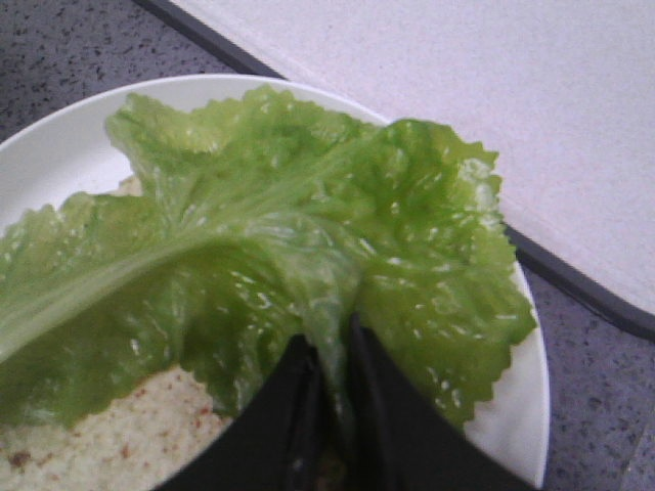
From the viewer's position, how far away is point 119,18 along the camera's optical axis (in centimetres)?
21.5

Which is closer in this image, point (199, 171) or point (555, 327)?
point (199, 171)

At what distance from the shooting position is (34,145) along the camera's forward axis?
6.56 inches

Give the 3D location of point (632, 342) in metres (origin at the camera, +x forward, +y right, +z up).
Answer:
(0.171, 0.103, -0.036)

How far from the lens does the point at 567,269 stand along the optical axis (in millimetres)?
173

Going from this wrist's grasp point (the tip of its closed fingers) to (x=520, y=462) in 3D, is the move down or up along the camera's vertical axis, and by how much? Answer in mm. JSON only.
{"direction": "down", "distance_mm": 28}

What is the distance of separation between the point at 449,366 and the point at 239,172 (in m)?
0.08

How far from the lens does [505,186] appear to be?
0.609 ft

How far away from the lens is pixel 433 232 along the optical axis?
0.14 metres

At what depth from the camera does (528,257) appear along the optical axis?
175mm

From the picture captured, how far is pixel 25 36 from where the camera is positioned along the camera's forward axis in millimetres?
206

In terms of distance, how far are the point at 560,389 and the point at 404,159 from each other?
89mm

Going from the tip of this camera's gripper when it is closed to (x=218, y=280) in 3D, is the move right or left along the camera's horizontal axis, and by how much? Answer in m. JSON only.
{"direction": "left", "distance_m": 0.030}

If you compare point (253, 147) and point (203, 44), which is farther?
point (203, 44)

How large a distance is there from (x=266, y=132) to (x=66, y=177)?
0.239 ft

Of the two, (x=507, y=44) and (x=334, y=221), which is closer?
(x=334, y=221)

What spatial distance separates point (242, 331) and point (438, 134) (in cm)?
8.4

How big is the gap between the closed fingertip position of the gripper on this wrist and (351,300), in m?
0.02

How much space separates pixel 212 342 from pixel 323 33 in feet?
0.47

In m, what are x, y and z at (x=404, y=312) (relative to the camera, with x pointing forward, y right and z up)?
(0.130, 0.021, -0.020)

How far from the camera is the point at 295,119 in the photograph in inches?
6.39

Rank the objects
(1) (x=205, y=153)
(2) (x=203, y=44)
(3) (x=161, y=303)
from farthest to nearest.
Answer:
(2) (x=203, y=44) > (1) (x=205, y=153) > (3) (x=161, y=303)

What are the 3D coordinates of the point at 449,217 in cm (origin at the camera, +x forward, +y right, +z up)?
(14.8, 3.7, 0.5)

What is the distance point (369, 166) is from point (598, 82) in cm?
12.9

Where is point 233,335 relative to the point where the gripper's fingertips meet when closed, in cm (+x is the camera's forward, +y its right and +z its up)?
(1.1, -2.6, 0.6)

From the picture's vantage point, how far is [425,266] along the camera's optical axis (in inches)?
5.30

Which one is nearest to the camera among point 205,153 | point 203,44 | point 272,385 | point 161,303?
point 272,385
